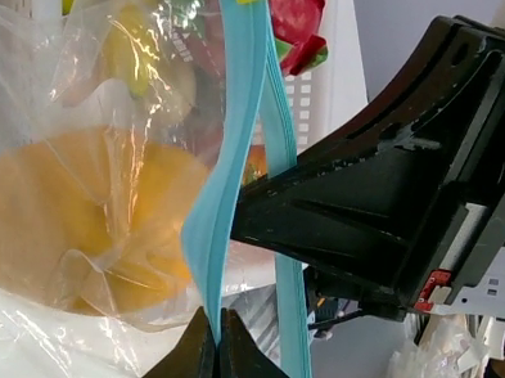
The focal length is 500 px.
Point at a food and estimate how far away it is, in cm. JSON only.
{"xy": [68, 220], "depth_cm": 29.0}
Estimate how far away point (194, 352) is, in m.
0.103
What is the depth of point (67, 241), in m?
0.292
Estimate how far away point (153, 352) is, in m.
0.401
